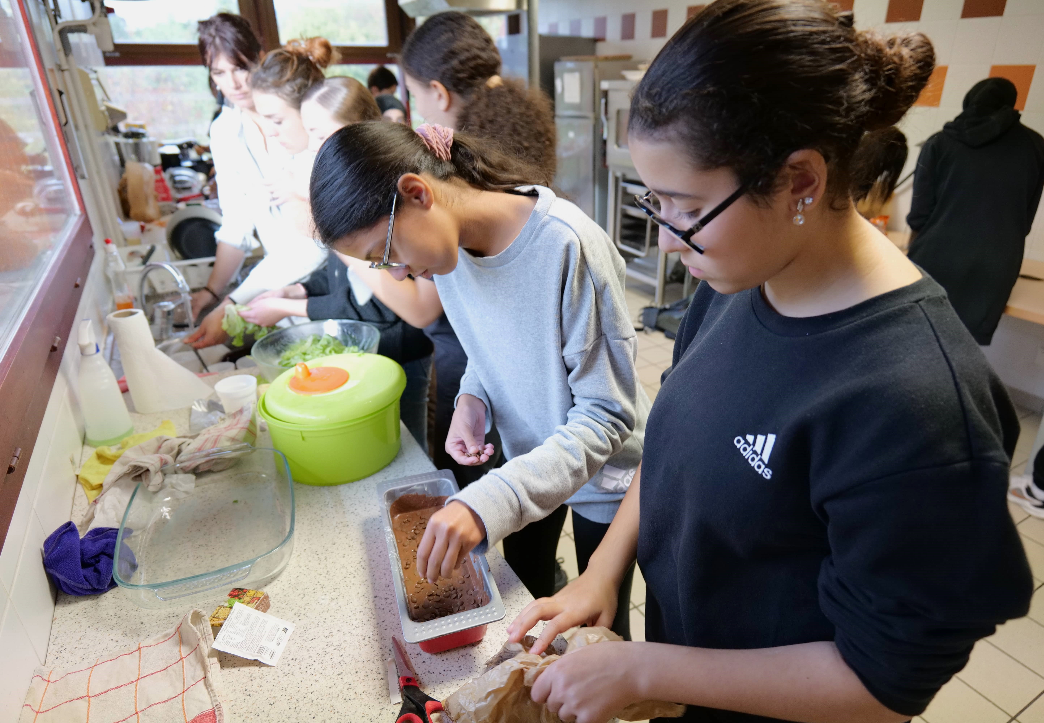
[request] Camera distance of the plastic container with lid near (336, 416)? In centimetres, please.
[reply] The camera is 115.1 centimetres from the plastic container with lid near (336, 416).
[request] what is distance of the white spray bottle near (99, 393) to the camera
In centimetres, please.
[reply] Around 129.6 centimetres.
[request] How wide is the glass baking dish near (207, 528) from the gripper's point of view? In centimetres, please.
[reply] About 22.1 centimetres across.
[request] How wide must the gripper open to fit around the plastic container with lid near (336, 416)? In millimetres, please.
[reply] Around 239 millimetres across.
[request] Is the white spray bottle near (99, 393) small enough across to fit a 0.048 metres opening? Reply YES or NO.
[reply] NO
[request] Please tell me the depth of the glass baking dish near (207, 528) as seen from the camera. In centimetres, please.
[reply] Depth: 114.0 centimetres.
